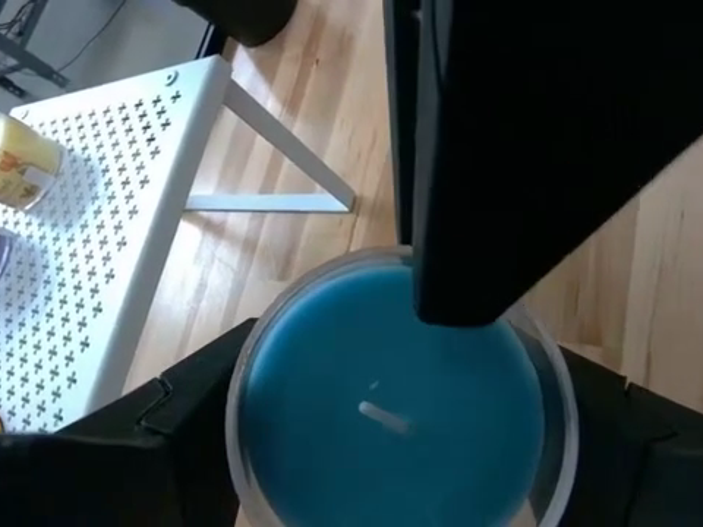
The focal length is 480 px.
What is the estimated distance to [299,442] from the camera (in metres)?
0.075

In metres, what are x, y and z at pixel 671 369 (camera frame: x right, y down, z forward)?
(0.161, 0.053, 0.240)

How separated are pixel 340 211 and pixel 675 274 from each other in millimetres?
235

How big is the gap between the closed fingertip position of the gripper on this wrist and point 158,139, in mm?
166

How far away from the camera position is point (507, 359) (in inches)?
3.00

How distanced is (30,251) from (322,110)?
294 mm

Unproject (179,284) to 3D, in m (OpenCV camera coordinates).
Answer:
(-0.171, 0.021, 0.465)

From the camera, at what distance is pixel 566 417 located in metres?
0.073

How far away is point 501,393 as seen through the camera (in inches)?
2.98

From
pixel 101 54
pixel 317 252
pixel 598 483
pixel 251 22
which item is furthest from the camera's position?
pixel 101 54

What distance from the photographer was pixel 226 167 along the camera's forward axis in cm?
50.3

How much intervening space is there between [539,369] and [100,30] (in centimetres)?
321.3

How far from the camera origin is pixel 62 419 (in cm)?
18.4

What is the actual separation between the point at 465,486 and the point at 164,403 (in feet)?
0.156

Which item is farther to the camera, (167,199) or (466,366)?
(167,199)

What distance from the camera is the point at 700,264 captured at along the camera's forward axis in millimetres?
251

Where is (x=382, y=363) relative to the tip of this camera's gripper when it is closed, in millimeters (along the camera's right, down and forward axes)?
(-2, -4, -33)

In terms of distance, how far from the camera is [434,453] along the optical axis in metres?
0.075

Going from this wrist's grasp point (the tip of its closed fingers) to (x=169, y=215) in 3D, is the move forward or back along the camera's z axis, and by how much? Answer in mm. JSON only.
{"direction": "forward", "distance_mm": 96}

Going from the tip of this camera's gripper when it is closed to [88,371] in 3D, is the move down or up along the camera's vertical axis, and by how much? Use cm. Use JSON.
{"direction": "down", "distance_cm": 2.3}

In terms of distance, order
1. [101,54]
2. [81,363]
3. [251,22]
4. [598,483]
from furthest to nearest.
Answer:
1. [101,54]
2. [251,22]
3. [81,363]
4. [598,483]

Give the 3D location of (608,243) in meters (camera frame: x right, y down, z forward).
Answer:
(0.149, -0.011, 0.278)

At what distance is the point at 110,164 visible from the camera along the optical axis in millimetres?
233

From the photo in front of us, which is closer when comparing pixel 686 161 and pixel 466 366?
pixel 466 366

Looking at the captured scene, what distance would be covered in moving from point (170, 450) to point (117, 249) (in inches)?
6.73
